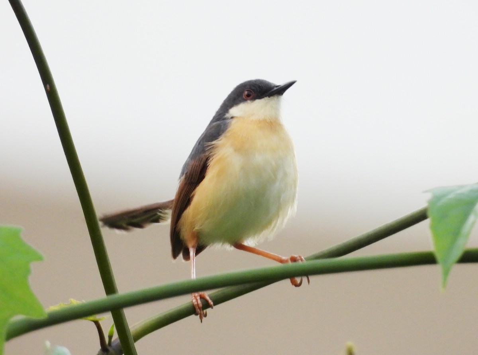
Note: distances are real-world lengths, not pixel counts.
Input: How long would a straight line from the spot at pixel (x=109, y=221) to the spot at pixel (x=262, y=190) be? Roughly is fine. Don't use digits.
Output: eight centimetres
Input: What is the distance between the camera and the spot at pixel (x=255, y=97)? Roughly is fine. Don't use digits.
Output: thirty-four centimetres
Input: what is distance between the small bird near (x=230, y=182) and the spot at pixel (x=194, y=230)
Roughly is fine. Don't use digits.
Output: three centimetres
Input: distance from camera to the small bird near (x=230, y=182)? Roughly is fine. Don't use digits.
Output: twenty-nine centimetres
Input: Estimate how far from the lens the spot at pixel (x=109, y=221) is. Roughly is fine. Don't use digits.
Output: thirty-four centimetres
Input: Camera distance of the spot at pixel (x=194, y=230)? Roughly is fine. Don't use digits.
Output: thirty-one centimetres
